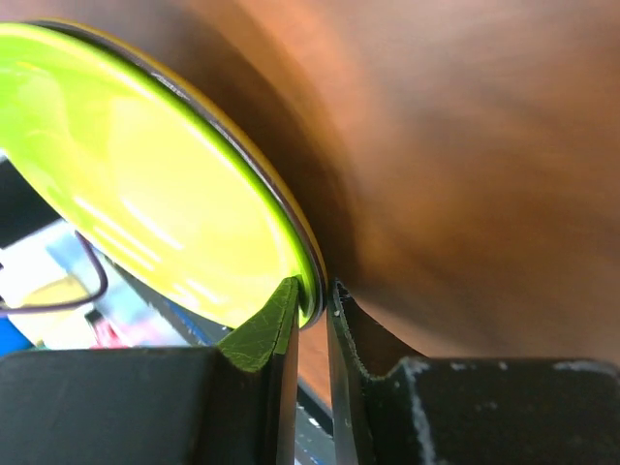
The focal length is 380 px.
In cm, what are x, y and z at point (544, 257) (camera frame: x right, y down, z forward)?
(5.4, 0.4, 8.9)

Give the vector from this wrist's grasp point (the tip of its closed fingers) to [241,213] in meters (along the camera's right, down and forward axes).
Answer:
(-0.026, -0.027, -0.011)

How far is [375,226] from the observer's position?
11.9cm

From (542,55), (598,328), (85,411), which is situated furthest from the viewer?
(598,328)

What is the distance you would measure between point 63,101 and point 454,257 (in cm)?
14.8

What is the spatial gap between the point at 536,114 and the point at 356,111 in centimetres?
4.2

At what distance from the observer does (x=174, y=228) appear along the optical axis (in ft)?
0.564

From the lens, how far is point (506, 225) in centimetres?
9.1

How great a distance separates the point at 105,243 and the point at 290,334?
0.508ft

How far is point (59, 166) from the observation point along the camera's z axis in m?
0.174

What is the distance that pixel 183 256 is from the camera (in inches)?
7.16

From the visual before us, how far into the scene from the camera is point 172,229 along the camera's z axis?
0.173 metres

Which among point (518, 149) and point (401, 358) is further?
point (518, 149)

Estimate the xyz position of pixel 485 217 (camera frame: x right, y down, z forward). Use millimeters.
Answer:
(41, -5, 93)

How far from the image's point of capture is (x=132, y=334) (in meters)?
0.593

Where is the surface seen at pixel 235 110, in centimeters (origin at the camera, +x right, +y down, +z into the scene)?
(-2.8, -4.3, 12.9)

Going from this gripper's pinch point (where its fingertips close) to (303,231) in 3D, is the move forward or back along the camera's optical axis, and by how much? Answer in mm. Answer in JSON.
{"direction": "back", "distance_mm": 33}

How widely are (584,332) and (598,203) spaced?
0.037 meters

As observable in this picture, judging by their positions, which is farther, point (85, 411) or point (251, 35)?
point (251, 35)

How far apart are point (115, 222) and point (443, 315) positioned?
160 mm

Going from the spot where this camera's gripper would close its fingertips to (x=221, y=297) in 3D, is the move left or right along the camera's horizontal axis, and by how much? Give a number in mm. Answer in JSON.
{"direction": "left", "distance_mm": 44}

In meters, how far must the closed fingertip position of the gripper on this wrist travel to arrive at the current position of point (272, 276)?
0.017

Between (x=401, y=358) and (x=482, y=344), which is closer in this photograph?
(x=401, y=358)

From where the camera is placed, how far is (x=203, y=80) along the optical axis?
0.131 metres

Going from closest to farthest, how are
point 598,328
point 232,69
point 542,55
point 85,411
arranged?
point 85,411
point 542,55
point 598,328
point 232,69

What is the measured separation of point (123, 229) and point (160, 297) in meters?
0.163

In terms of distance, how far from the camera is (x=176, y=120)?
0.330ft
